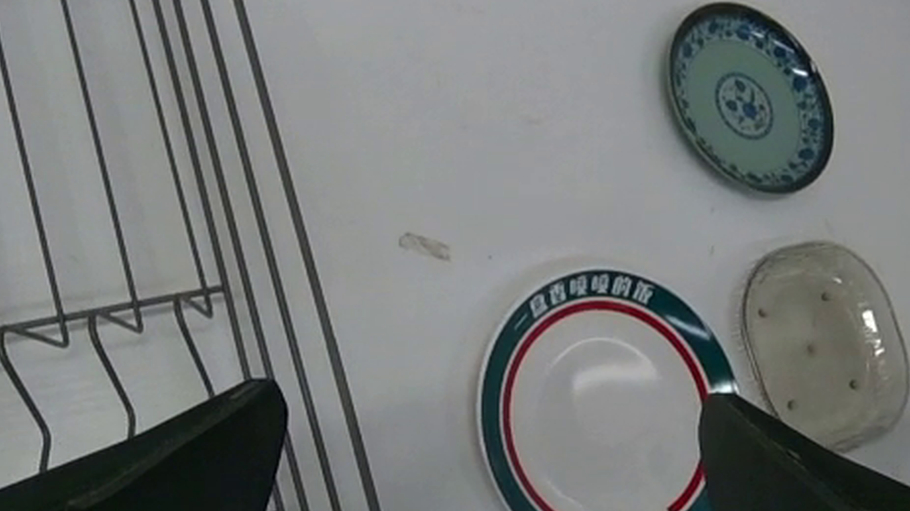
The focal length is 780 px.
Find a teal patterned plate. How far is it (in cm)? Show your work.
Pixel: (751, 111)
Endpoints: (696, 10), (802, 187)
Size in pixels = √((802 − 696)² + (187 − 10)²) = 206 px
Real size ≈ 15.0 cm
Distance from the camera = focal length × real size / size in pixels = 780 × 15.0 / 206 = 56.8 cm
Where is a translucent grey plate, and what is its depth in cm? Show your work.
Pixel: (822, 339)
Endpoints: (791, 245), (858, 445)
Size in pixels = √((858 − 791)² + (445 − 245)²) = 211 px
Real size ≈ 14.7 cm
Distance from the camera = focal length × real size / size in pixels = 780 × 14.7 / 211 = 54.3 cm
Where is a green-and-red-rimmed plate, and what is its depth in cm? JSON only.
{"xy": [600, 372], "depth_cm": 46.6}
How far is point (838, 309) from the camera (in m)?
0.561
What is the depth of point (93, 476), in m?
0.095
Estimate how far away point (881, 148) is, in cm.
62.7
